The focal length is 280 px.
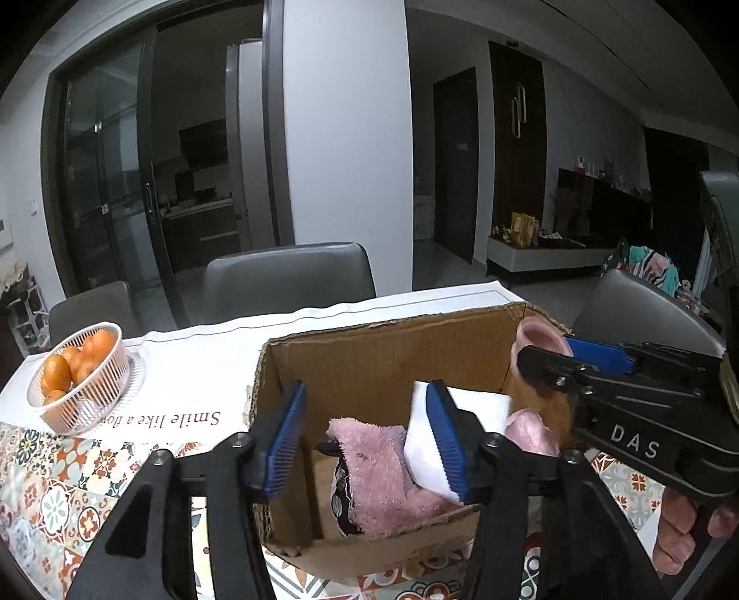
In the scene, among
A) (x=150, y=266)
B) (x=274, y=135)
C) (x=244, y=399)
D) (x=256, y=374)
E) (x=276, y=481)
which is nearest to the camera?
(x=276, y=481)

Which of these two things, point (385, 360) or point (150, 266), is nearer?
point (385, 360)

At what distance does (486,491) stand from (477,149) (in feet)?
9.391

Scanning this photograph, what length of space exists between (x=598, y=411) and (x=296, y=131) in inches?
52.02

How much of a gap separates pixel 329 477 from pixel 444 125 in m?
3.456

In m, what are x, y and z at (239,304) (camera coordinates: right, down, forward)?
(-0.264, -0.020, 0.550)

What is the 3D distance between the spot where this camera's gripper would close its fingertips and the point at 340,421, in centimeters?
6.7

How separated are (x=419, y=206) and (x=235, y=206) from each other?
2.479 m

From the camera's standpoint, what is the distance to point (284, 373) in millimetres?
209

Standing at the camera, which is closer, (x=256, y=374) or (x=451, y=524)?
(x=451, y=524)

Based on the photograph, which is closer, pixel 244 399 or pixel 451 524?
pixel 451 524

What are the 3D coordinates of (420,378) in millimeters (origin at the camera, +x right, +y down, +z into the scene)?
(48, 57, 242)

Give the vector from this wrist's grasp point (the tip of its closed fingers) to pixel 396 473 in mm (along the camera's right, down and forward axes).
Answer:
(20, 66, 28)

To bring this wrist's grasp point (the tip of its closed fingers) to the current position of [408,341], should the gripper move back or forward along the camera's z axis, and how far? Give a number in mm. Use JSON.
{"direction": "forward", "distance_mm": 88}

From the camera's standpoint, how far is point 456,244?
3.047 metres

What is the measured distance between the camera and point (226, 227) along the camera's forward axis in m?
2.828

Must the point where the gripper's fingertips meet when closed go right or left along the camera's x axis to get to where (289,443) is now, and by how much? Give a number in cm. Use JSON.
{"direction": "left", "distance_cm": 2.5}

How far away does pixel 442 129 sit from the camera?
2689 millimetres

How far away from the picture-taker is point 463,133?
2.346 meters

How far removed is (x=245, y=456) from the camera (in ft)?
0.223

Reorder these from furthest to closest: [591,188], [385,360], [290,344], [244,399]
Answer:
[591,188] > [244,399] > [385,360] > [290,344]

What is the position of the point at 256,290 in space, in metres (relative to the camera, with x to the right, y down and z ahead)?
(-0.227, -0.049, 0.554)

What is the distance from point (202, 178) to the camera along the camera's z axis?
9.148 ft

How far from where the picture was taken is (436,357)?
23.4 cm

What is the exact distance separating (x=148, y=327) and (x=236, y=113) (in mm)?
1335

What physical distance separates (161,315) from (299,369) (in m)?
1.641

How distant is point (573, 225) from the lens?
2.262 meters
